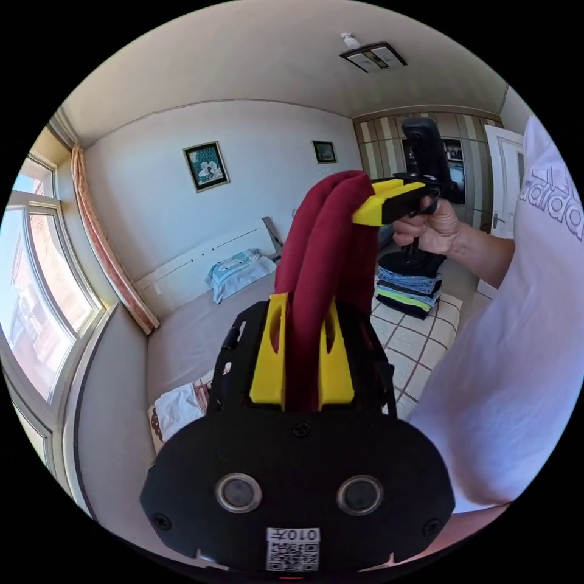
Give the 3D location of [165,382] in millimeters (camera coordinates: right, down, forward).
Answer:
(-1168, 776, 1166)

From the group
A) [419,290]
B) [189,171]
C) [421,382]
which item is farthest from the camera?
[189,171]

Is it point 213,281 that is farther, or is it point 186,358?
point 213,281

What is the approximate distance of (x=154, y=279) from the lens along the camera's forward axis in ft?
6.749

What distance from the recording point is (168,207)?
6.286 feet

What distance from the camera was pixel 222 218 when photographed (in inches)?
97.15

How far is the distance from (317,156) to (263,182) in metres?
1.647

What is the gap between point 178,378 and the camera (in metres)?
1.200

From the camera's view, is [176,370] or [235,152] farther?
[235,152]

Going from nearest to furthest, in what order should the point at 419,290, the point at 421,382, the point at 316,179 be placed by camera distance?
the point at 421,382 < the point at 419,290 < the point at 316,179

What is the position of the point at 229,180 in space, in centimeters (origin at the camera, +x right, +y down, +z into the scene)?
(-108.2, -191.8, 229.9)

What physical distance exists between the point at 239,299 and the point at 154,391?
1394 mm

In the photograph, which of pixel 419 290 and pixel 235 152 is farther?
pixel 235 152

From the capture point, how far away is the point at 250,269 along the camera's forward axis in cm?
238.5

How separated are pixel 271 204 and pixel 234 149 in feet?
4.003

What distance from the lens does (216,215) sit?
2398 millimetres

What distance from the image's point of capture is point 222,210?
2423 mm

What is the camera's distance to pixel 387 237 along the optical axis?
339.5 centimetres

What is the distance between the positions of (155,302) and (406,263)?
10.304 ft

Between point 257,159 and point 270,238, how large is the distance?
151.8 centimetres

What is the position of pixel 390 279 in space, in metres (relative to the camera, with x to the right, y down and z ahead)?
(0.725, -0.133, 1.174)

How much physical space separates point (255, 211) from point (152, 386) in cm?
293.7

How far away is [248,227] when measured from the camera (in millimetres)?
2738
